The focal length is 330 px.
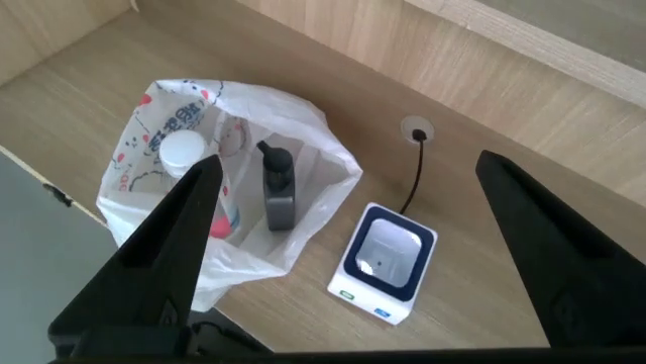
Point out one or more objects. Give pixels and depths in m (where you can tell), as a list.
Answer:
- white barcode scanner [384, 263]: 0.371 m
- clear bottle [187, 162]
- pump bottle [277, 192]: 0.360 m
- bag [315, 210]: 0.398 m

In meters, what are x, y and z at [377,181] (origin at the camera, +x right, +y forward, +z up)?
(0.084, 0.497, -0.001)

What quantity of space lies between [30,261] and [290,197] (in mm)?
1170

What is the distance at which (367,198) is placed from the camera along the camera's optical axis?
1.574 feet

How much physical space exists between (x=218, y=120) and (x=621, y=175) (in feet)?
2.005

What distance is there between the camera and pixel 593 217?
50.7cm

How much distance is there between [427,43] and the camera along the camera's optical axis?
20.41 inches

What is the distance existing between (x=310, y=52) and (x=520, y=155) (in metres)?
0.414

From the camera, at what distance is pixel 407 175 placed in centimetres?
50.8

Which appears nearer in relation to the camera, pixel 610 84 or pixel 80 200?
pixel 610 84

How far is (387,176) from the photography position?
1.651ft

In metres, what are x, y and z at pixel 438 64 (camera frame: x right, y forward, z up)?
(0.189, 0.533, 0.188)

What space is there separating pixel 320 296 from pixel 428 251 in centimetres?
14.1

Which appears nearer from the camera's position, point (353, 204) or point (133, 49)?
point (353, 204)

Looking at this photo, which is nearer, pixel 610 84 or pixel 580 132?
pixel 610 84

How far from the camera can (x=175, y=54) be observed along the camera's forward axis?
0.583 metres

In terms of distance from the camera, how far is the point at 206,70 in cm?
57.2

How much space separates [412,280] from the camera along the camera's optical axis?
36.3cm
